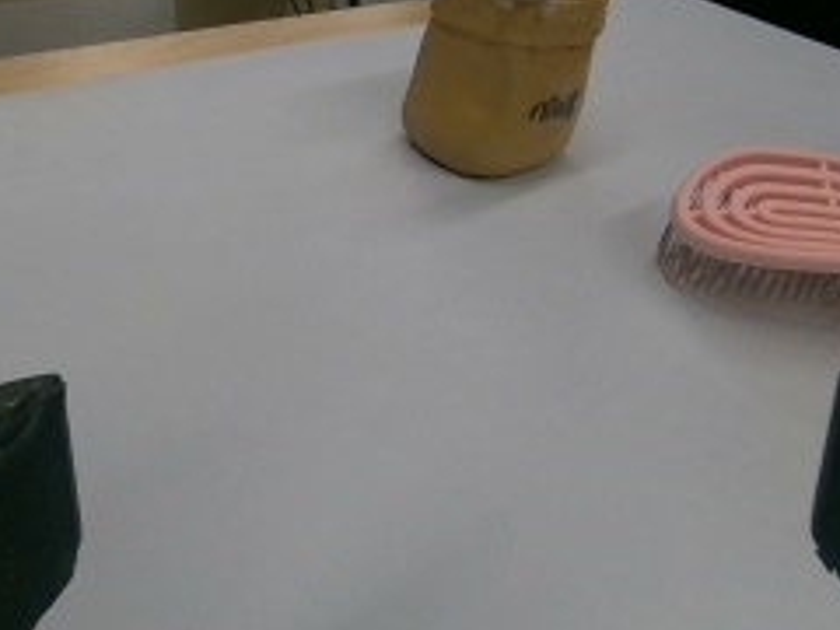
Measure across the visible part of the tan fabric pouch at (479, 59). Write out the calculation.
Real size: about 7.4 cm
Endpoints: (420, 43), (582, 87)
Size in pixels = sqrt((582 - 420)^2 + (87 - 43)^2) = 168 px
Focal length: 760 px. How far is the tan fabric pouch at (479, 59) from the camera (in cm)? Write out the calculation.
Depth = focal length * real size / size in pixels = 760 * 7.4 / 168 = 33.5 cm
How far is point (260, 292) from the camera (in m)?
0.265
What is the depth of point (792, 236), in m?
0.275
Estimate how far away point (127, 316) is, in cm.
24.8
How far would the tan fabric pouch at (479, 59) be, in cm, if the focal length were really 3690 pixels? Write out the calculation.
Depth = focal length * real size / size in pixels = 3690 * 7.4 / 168 = 162.5 cm
